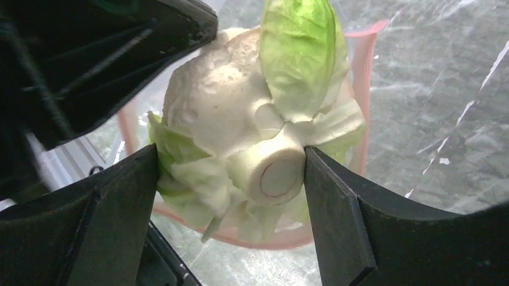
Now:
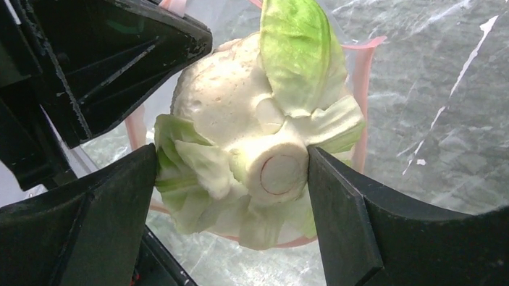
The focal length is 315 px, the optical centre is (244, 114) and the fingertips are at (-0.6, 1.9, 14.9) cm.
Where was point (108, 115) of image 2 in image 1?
[94, 111]
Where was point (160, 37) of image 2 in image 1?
[157, 20]
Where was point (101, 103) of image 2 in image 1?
[85, 96]
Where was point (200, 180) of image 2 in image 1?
[200, 198]
